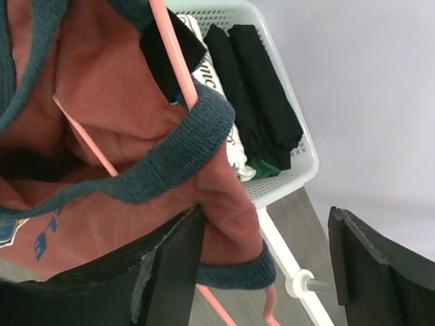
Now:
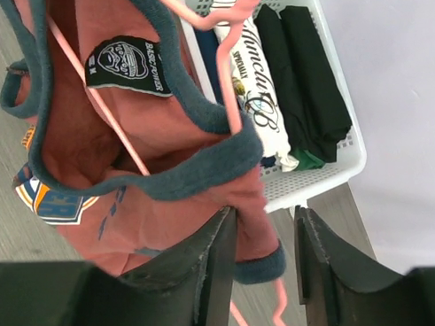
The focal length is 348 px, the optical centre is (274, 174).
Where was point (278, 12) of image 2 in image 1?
[226, 31]
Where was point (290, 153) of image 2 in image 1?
[246, 164]
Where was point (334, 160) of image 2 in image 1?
[289, 167]
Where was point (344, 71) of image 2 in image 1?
[292, 83]
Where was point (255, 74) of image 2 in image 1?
hidden
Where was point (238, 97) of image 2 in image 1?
hidden
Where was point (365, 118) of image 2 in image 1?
[315, 126]
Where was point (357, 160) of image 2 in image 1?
[310, 166]
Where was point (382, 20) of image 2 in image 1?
[323, 36]
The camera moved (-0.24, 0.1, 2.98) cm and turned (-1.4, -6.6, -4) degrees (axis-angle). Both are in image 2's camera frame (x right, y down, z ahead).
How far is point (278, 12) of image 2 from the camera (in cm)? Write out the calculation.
Match in image 1: (226, 31)
Lens distortion: small
Without the rotation = (226, 31) rotated by (1.4, 6.6, 4) degrees = (276, 20)
Disparity in y = 20 − 12 = 8 px, too small to triangulate
Estimated depth ≈ 59.4 cm
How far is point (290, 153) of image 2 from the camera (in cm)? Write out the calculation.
Match in image 1: (246, 164)
Lens distortion: small
Without the rotation = (246, 164) rotated by (1.4, 6.6, 4) degrees = (287, 155)
Disparity in x = 287 − 290 = -3 px, too small to triangulate
Estimated depth ≈ 58.6 cm
